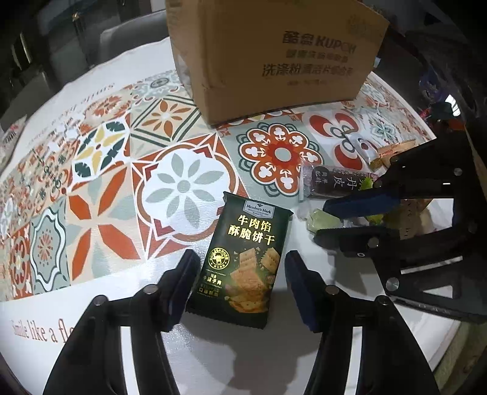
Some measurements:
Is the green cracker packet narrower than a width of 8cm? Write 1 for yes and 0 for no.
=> 1
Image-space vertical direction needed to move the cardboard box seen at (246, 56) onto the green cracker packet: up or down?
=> down
